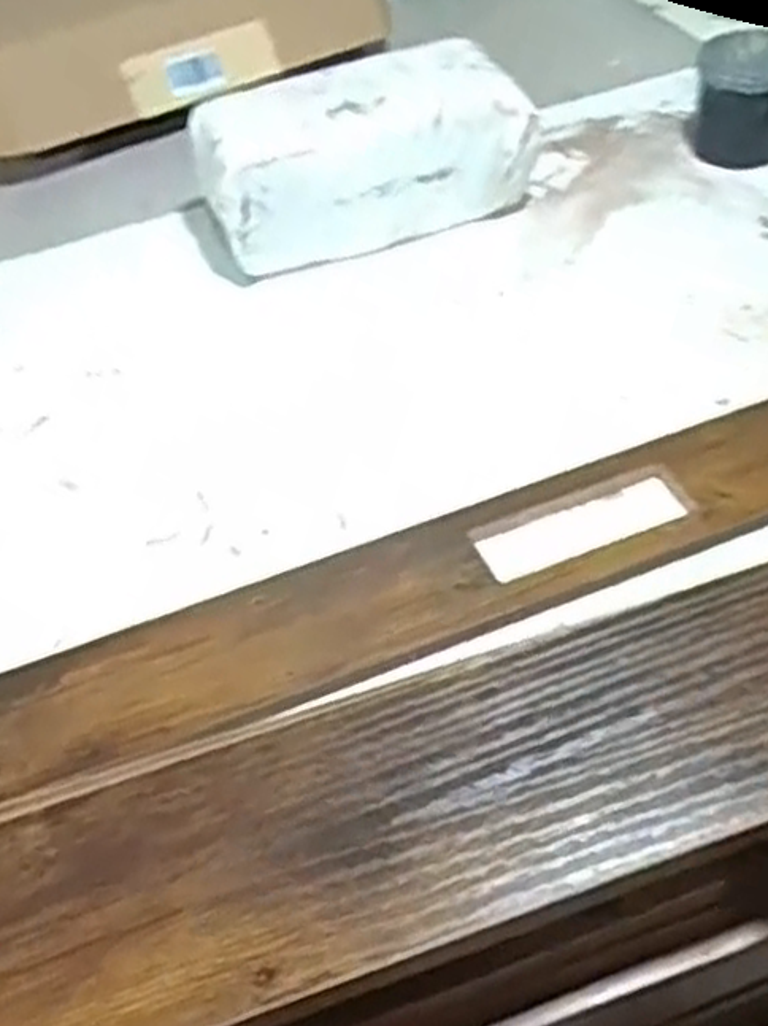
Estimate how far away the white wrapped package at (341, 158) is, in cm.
85.9
